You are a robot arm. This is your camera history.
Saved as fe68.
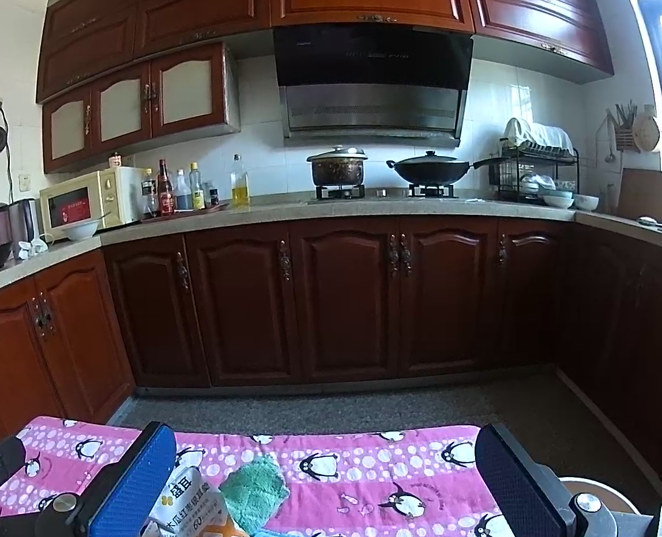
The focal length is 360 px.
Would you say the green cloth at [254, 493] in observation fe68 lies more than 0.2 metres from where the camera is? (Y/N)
Y

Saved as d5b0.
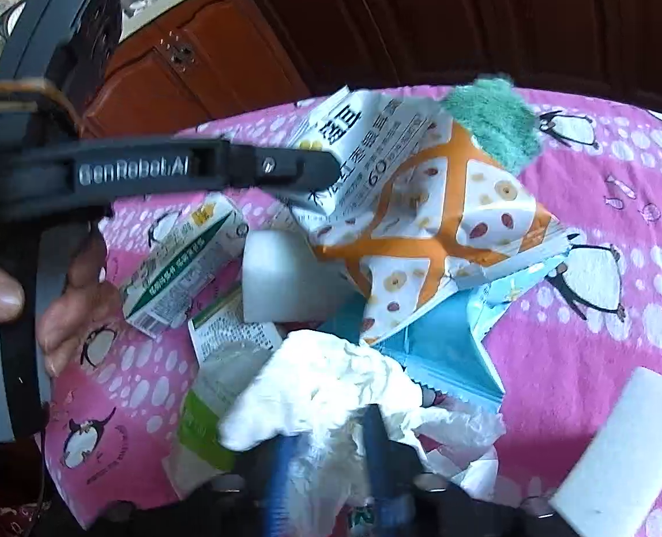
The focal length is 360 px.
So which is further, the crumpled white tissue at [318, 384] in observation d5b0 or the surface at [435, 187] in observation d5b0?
the surface at [435, 187] in observation d5b0

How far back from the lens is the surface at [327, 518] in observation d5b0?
roughly 0.09 metres

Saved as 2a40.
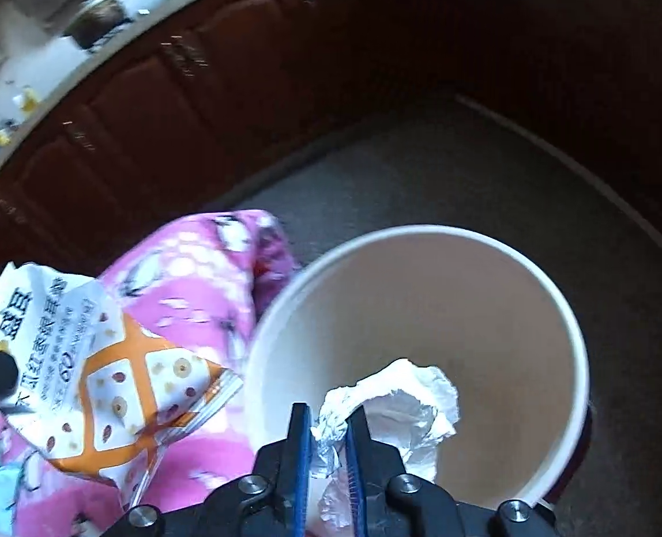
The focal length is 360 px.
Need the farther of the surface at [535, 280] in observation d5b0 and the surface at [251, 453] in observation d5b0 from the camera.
the surface at [535, 280] in observation d5b0

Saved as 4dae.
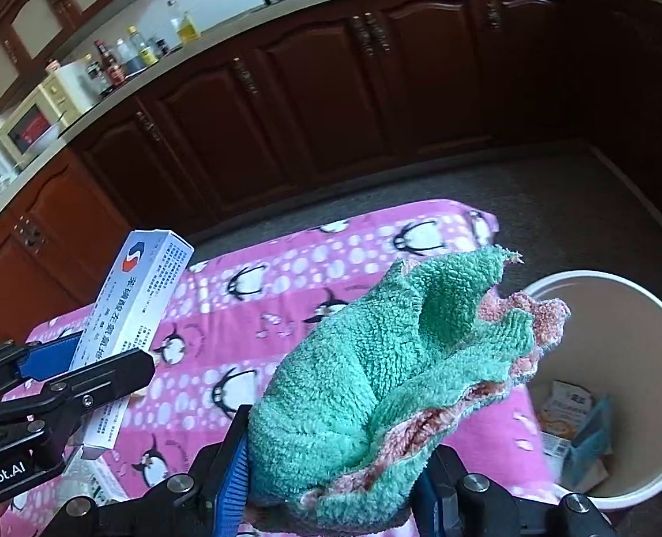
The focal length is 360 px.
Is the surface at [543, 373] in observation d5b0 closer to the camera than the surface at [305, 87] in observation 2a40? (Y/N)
Y

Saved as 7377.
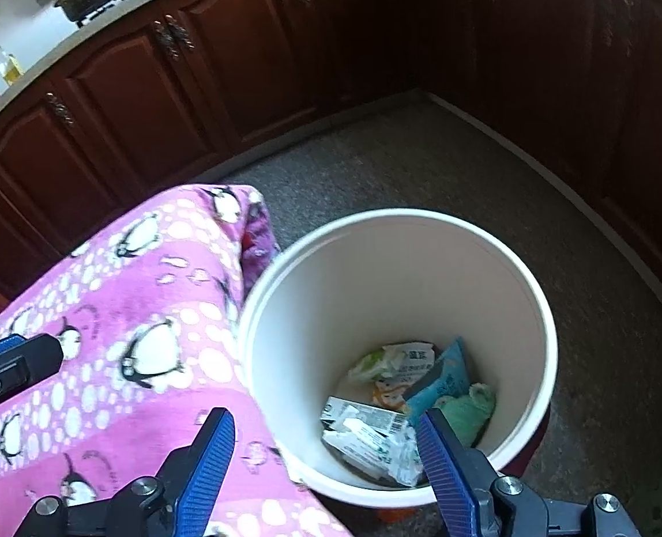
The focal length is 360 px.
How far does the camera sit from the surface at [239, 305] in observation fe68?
roughly 1.34 metres

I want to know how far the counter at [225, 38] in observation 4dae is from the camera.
roughly 0.94 metres

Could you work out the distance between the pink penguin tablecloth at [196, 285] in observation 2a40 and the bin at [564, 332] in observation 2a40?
roughly 0.28 metres

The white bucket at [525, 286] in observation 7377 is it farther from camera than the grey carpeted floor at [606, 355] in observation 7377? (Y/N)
N

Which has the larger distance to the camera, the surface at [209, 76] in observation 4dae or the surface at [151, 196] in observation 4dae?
the surface at [151, 196] in observation 4dae

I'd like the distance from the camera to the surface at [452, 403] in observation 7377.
roughly 0.36 metres

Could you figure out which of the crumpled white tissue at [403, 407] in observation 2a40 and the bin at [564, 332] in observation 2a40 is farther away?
the bin

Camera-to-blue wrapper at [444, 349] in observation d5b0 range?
roughly 0.13 metres

